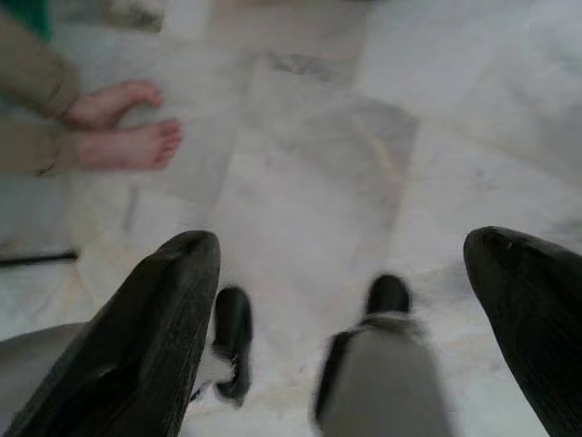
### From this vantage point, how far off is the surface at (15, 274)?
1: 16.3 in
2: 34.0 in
2

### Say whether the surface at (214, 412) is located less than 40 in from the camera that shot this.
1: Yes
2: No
1

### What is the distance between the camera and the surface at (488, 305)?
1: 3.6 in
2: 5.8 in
1

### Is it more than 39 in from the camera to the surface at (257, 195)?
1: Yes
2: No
2

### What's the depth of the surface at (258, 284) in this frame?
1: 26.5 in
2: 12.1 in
1

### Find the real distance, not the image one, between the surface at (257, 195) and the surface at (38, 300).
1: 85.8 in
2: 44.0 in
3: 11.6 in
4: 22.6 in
4

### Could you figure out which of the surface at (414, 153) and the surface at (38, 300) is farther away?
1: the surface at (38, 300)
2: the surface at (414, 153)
1

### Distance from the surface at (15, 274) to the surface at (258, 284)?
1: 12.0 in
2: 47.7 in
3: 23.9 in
3

